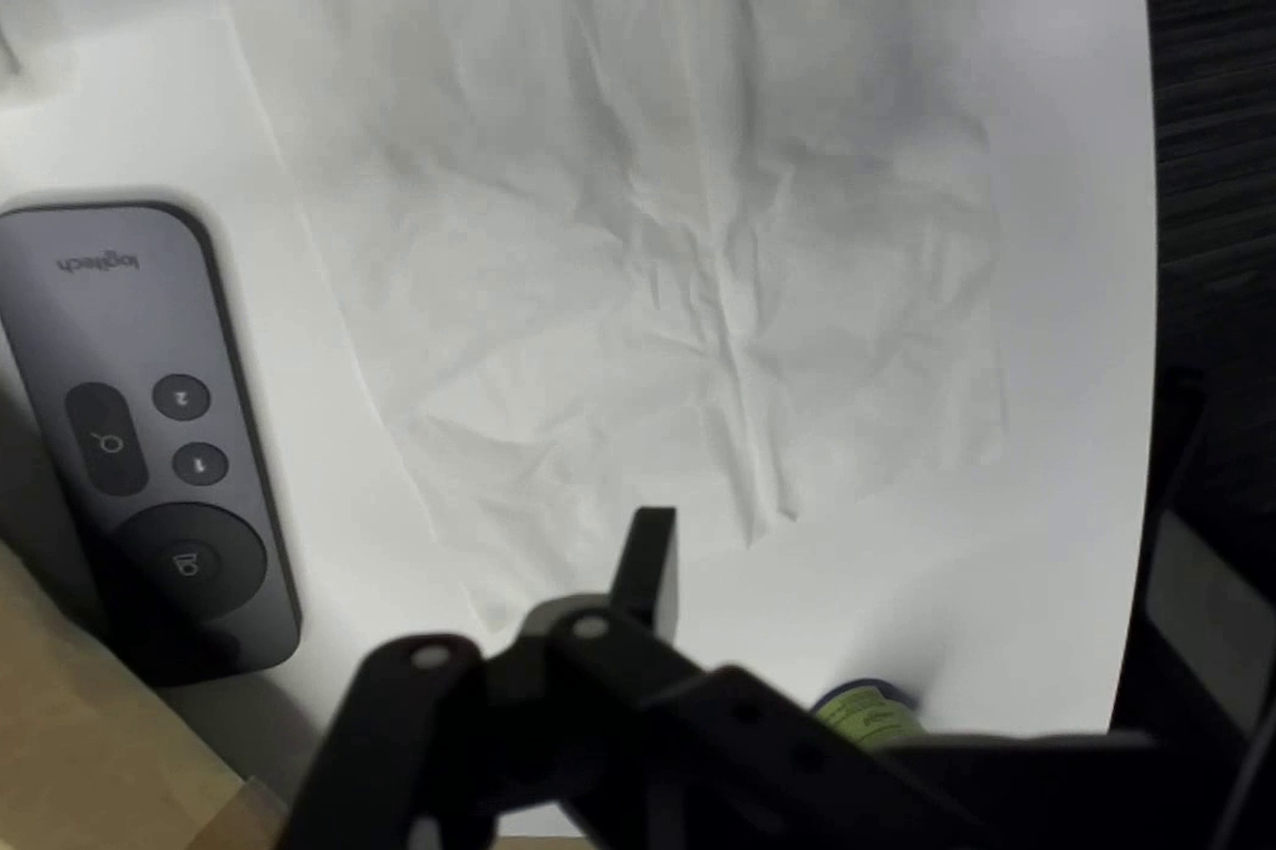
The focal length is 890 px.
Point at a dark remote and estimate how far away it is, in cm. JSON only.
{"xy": [108, 327], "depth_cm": 22.1}
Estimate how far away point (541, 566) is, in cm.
29.8
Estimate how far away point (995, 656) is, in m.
0.395
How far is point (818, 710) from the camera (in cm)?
36.5
